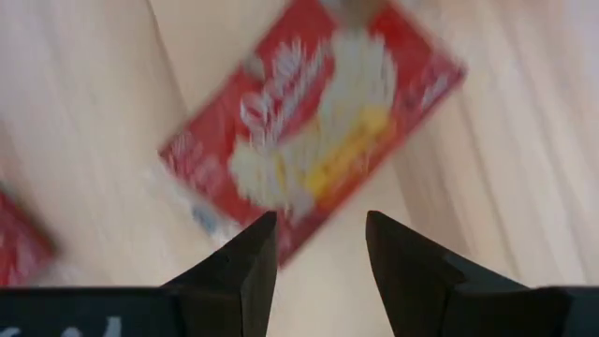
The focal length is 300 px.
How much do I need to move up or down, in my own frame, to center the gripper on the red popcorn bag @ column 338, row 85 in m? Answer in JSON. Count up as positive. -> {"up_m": 0.040}
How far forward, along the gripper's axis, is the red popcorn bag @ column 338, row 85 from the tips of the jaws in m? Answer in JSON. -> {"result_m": 0.086}
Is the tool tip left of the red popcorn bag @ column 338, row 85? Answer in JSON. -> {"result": true}
